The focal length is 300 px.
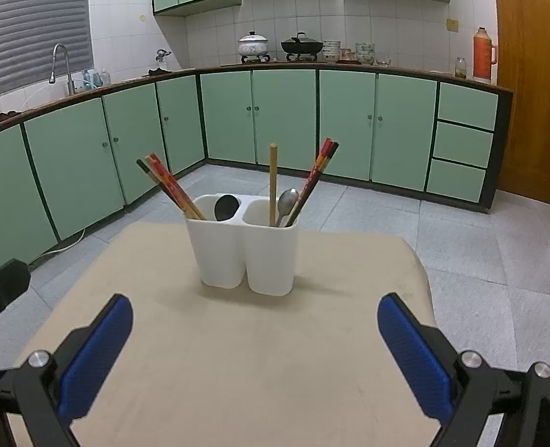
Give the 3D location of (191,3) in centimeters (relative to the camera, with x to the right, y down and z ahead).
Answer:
(-64.1, -176.1, 183.8)

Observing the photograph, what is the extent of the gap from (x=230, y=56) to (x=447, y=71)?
185.1 centimetres

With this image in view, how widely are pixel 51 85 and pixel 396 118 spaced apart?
2262mm

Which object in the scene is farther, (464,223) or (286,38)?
(286,38)

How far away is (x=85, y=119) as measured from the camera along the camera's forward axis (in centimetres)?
130.0

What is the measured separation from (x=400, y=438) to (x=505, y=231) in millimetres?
1744

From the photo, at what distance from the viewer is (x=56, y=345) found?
321 millimetres

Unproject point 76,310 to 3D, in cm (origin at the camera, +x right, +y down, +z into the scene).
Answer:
(-31.6, 14.3, 38.7)

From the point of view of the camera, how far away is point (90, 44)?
1600 millimetres

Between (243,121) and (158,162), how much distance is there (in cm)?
186.5

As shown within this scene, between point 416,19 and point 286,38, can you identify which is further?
point 286,38

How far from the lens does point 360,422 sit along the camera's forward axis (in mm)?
257

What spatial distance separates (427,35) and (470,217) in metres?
1.31

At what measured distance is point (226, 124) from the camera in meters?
2.15

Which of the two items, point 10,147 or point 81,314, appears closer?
point 81,314

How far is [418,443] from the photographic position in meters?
0.22

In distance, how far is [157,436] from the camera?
239 mm

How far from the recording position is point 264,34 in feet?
7.08

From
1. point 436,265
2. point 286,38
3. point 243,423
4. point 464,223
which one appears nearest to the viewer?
point 243,423

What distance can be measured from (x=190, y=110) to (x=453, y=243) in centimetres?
197.4

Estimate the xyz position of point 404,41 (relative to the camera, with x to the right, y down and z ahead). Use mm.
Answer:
(969, -1313, 1733)

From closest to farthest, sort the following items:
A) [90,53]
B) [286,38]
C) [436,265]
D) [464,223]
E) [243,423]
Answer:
[243,423] → [436,265] → [464,223] → [90,53] → [286,38]

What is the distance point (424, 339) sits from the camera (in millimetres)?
84
